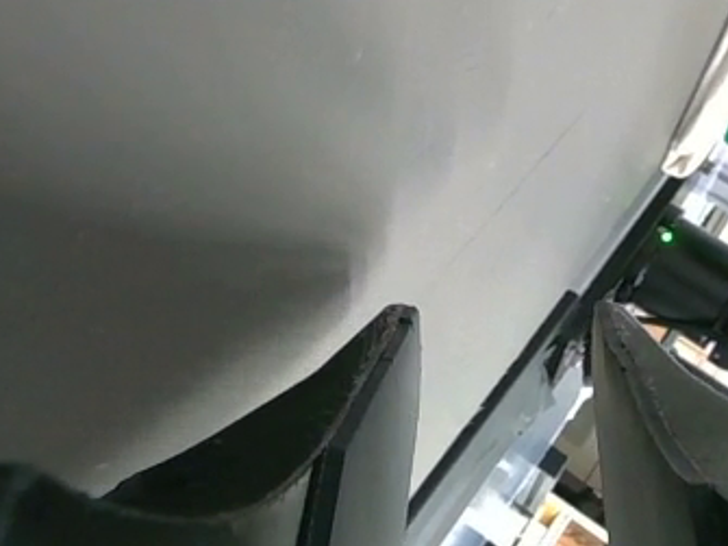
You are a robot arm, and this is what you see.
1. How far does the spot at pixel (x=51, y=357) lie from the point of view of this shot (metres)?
0.090 metres.
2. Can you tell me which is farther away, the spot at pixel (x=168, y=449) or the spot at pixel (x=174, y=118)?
The spot at pixel (x=168, y=449).
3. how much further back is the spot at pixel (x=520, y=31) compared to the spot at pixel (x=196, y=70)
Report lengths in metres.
0.064 metres.
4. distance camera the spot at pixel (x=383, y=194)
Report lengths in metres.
0.137 metres.
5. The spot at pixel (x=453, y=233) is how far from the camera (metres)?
0.184 metres.
